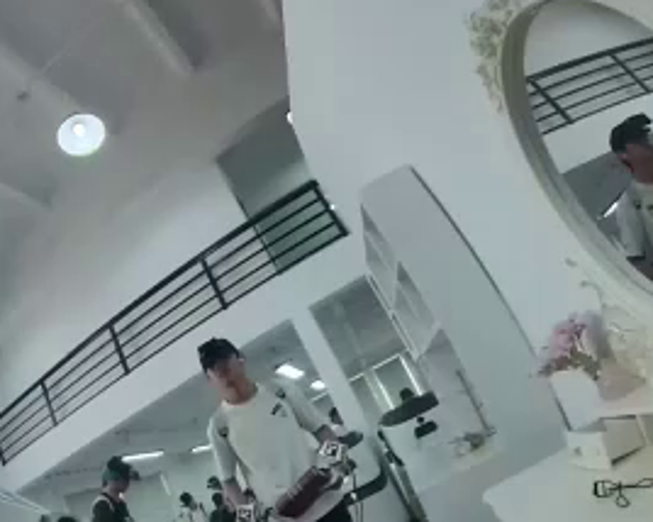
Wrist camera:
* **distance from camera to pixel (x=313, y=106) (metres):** 2.57
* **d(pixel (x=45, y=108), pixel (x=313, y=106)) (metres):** 3.53
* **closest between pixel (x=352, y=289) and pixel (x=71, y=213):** pixel (x=352, y=289)
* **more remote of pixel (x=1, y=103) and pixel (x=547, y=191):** pixel (x=1, y=103)
